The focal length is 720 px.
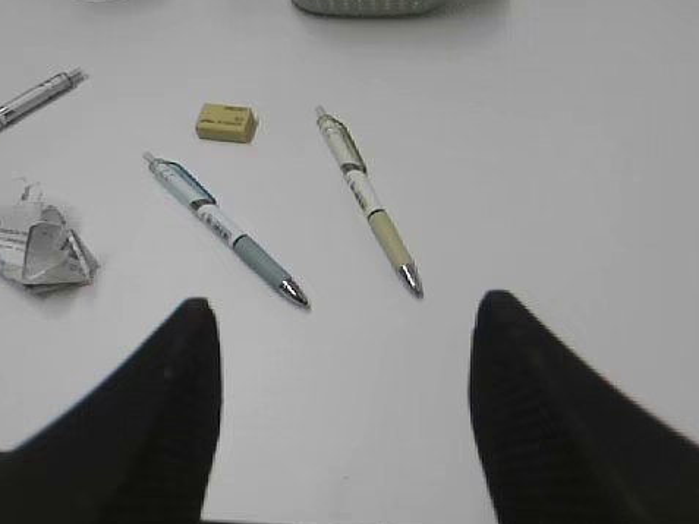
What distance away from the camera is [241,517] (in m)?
0.324

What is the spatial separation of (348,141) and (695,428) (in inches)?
9.31

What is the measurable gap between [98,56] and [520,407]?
47.1 centimetres

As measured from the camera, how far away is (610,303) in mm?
370

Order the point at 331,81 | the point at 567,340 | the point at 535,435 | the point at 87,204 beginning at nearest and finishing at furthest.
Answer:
the point at 535,435, the point at 567,340, the point at 87,204, the point at 331,81

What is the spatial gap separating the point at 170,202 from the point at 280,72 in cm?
12.2

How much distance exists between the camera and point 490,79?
461mm

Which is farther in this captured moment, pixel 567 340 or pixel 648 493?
pixel 567 340

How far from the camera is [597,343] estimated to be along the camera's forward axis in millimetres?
358

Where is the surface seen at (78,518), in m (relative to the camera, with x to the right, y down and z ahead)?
(-0.024, 0.022, 0.066)

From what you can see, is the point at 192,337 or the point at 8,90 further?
the point at 8,90

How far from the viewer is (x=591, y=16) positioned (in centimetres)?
48.9

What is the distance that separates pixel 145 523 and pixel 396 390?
272 mm

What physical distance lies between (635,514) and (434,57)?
44.1 centimetres

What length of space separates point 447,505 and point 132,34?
37.8cm

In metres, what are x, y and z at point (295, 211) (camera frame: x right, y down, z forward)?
(-0.031, -0.029, 0.411)

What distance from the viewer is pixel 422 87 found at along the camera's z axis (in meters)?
0.460

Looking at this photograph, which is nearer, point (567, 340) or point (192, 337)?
point (192, 337)

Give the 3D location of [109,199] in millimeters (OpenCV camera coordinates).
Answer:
(-141, -37, 423)

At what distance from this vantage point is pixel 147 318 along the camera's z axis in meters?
0.379

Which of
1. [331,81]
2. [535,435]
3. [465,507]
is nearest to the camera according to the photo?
[535,435]

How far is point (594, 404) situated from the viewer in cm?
8.6

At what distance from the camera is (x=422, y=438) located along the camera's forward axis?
1.107 feet
